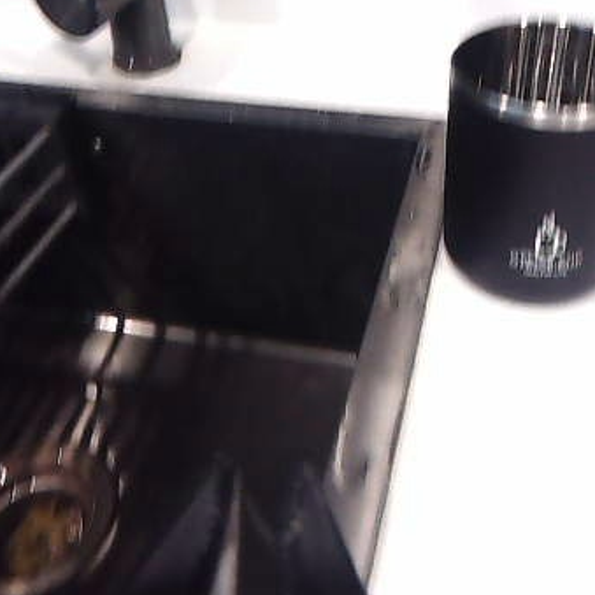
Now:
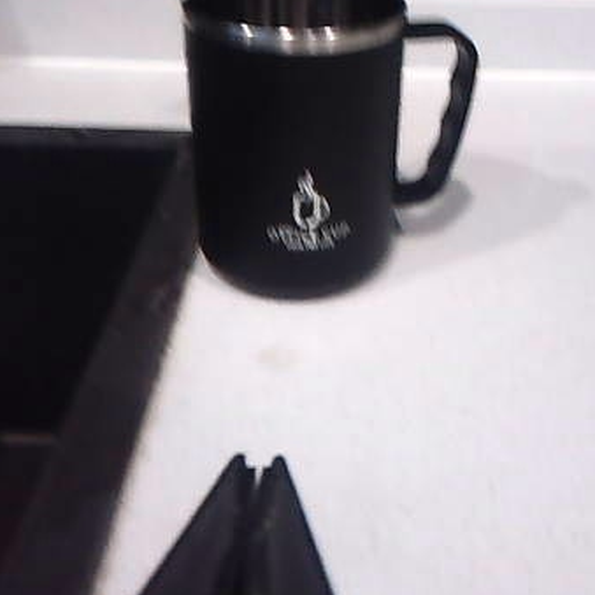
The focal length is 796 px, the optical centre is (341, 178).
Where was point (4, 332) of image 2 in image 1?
[264, 271]
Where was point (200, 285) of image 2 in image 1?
[442, 276]
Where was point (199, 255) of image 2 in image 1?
[441, 247]
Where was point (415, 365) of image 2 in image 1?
out of view
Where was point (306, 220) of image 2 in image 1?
[545, 247]
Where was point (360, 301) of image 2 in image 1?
[586, 315]
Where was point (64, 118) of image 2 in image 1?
[318, 96]
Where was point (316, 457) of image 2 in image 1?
[547, 462]
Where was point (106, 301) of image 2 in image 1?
[348, 256]
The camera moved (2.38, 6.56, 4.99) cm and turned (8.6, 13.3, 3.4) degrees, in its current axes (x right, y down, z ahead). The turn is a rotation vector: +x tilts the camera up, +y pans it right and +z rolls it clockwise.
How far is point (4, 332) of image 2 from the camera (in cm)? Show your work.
Match in image 1: (264, 271)
Lens distortion: small
Corrected for the turn = (264, 271) rotated by (-8.6, -13.3, -3.4) degrees = (74, 415)
Disparity in y = 415 - 332 = 83 px
Pixels from centre = 415 - 178 = 237 px
Depth = (focal length × move down - pixels from centre × move ahead) / disparity = (796 × 6.56 - 237 × 4.99) / 83 = (5221.76 - 1182.63) / 83 = 4039.13 / 83 = 48.7 cm
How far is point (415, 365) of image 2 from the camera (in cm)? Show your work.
Match in image 1: out of view, so can't triangulate
Depth ≈ 28.8 cm
